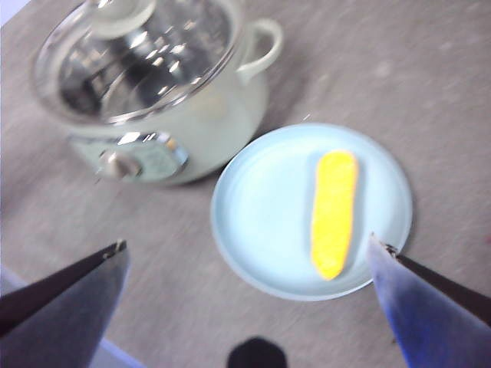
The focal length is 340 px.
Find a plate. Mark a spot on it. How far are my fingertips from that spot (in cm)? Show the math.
Where the fingertips would meet: pixel (251, 249), depth ≈ 13.4 cm
Plate: pixel (261, 208), depth ≈ 38.4 cm
Ahead = object depth - fingertip depth = 38.4 - 13.4 = 25.0 cm
Right of the fingertips ≈ 1.2 cm
Down from the fingertips ≈ 0.2 cm
Distance = sqrt(ahead^2 + right^2 + down^2) = sqrt(25.0^2 + 1.2^2 + 0.2^2) = 25.0 cm
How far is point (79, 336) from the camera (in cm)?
9.7
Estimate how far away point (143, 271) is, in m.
0.380
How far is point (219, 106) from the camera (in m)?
0.341
